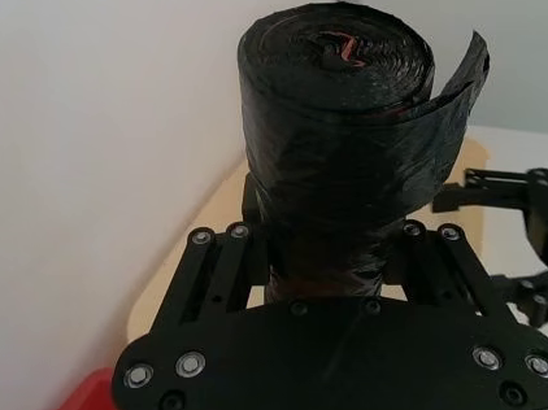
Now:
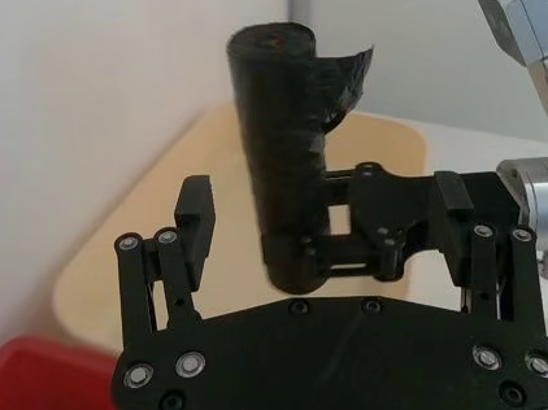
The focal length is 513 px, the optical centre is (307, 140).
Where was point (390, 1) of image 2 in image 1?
[441, 3]
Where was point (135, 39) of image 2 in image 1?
[192, 70]
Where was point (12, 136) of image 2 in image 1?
[83, 179]
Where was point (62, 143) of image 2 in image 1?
[129, 179]
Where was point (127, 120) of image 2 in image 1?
[188, 148]
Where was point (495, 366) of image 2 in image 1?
on the gripper
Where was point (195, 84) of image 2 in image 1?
hidden
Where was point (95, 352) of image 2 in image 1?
hidden
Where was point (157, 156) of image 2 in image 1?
[218, 180]
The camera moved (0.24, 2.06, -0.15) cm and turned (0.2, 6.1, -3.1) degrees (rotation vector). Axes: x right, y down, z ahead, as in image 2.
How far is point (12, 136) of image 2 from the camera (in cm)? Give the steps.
Same point in image 1: (83, 179)
Lens distortion: small
Corrected for the turn = (83, 179) rotated by (-0.2, -6.1, 3.1) degrees = (13, 169)
Disparity in y = 169 - 136 = 33 px
Pixels from centre = 169 - 140 = 29 px
Depth = (focal length · move down - pixels from centre · move ahead) / disparity = (513 · 2.06 - 29 · (-0.15)) / 33 = (1056.78 - (-4.35)) / 33 = 1061.13 / 33 = 32.2 cm
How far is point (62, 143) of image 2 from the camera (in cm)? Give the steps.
Same point in image 1: (129, 179)
Lens distortion: small
Corrected for the turn = (129, 179) rotated by (-0.2, -6.1, 3.1) degrees = (63, 171)
Disparity in y = 171 - 143 = 28 px
Pixels from centre = 171 - 140 = 31 px
Depth = (focal length · move down - pixels from centre · move ahead) / disparity = (513 · 2.06 - 31 · (-0.15)) / 28 = (1056.78 - (-4.65)) / 28 = 1061.43 / 28 = 37.9 cm
